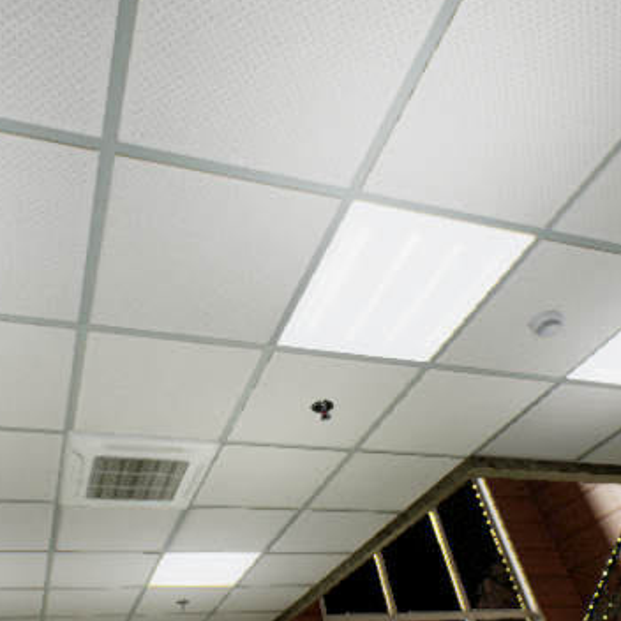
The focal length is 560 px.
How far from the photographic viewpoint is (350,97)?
2.14 m

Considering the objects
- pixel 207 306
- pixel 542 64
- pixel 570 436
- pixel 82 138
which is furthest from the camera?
pixel 570 436

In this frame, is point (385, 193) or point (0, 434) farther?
point (0, 434)

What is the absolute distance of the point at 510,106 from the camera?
7.62 feet

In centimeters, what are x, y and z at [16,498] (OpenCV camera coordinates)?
(-216, 138, 377)

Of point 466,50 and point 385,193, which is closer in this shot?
point 466,50

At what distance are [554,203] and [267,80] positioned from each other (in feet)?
4.76

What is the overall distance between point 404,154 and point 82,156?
125 centimetres

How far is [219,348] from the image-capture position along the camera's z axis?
300 cm

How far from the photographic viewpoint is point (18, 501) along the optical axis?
12.5 ft

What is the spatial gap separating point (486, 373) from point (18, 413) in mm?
2857

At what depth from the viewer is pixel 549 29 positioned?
214 centimetres

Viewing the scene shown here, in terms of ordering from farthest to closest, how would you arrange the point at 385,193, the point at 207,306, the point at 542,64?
the point at 207,306
the point at 385,193
the point at 542,64

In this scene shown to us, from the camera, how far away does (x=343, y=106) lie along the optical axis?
2.16 m

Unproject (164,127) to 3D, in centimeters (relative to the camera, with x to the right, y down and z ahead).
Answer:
(-54, -66, 205)

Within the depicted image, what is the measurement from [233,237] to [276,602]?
18.9ft

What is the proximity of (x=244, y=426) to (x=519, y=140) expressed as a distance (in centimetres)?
222

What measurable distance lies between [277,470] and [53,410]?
1741mm

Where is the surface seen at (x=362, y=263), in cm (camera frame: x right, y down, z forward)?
(22, -21, 276)

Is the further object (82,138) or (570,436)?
(570,436)

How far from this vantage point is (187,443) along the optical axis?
3590 millimetres

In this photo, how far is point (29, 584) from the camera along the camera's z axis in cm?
503

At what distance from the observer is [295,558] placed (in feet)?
18.4
